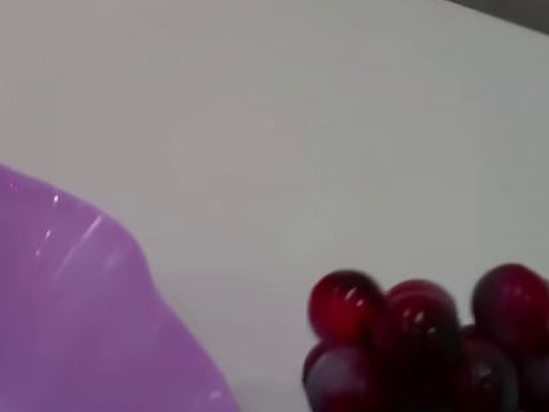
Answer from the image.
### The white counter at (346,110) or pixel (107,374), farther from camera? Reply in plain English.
The farther one is the white counter at (346,110).

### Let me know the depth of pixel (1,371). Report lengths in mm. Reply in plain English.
I'd say 234 mm.

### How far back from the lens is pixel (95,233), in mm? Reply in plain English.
228 mm.

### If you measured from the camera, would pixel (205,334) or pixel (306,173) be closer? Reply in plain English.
Pixel (205,334) is closer.

